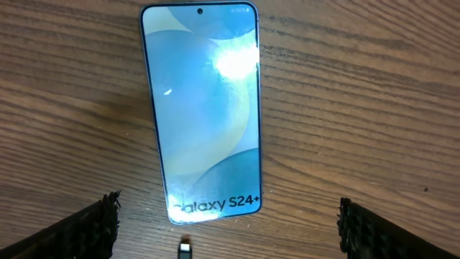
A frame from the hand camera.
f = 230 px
Aligning the TCP with the phone located at column 205, row 108 requires a shift to the left.
The picture puts the phone located at column 205, row 108 at a depth of 6.4 inches.
For the fingers to point right at the phone located at column 205, row 108, the wrist-cam view says move up.
